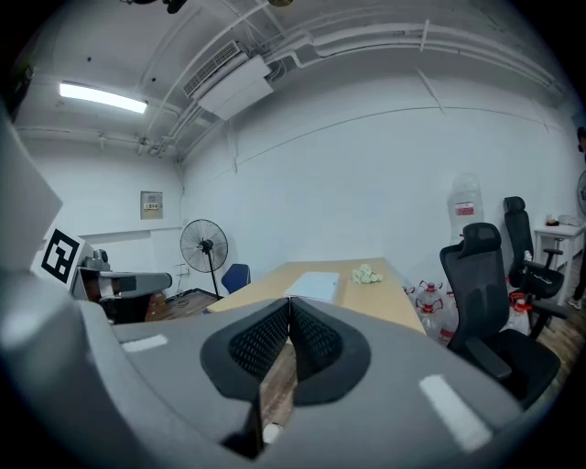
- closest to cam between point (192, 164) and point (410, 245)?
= point (410, 245)
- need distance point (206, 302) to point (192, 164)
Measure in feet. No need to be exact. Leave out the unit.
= 9
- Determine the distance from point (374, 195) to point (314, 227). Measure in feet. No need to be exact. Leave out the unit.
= 2
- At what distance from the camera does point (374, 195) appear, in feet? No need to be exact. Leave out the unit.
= 3
